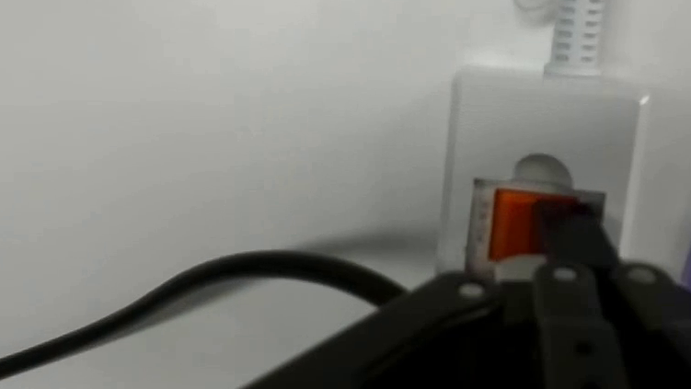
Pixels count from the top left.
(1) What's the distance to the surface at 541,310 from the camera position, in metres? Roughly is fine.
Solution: 0.11 m
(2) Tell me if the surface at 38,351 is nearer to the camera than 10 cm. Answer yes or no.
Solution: no
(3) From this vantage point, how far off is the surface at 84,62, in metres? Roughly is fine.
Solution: 0.23 m
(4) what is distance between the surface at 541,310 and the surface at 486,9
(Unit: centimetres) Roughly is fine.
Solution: 11 cm
